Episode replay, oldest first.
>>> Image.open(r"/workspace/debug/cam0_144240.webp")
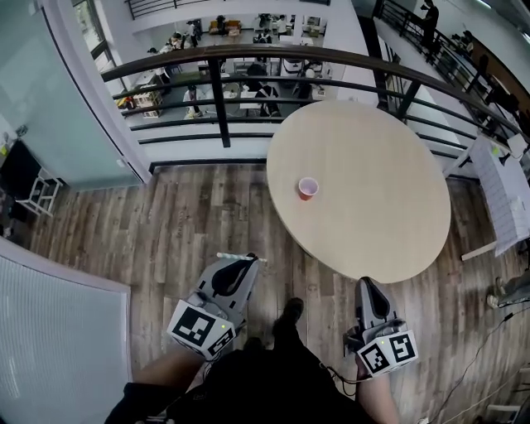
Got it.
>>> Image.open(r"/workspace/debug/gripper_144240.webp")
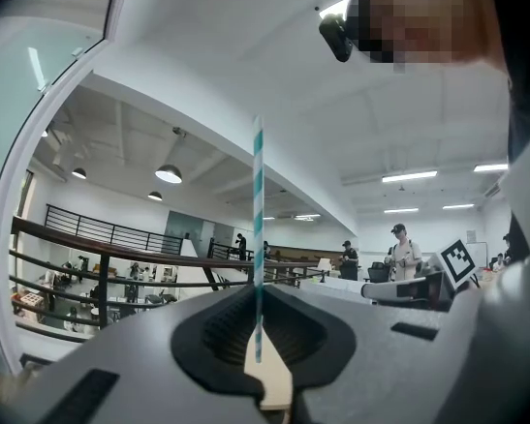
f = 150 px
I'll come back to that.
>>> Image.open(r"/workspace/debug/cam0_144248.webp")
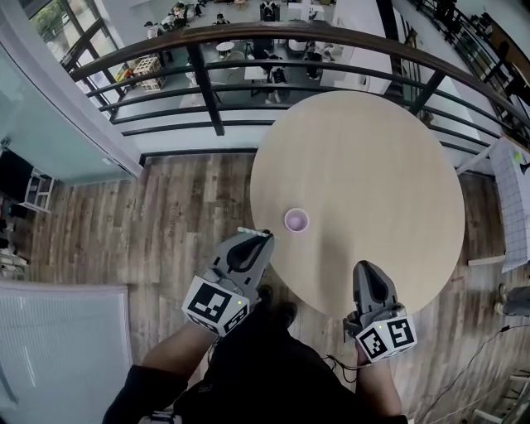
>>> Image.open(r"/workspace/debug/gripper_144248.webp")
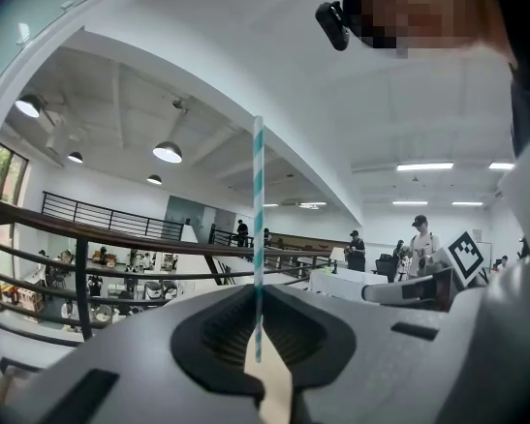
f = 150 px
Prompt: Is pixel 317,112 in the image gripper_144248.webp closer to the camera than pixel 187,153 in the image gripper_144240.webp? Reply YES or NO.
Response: YES

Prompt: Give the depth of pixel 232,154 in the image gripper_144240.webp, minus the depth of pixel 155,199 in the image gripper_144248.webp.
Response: -3.46 metres

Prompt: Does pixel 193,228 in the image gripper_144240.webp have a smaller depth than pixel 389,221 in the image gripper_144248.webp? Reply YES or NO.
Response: NO

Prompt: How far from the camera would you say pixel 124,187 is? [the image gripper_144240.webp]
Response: 4.11 metres

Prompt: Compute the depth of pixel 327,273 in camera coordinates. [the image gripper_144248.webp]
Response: 1.72 metres

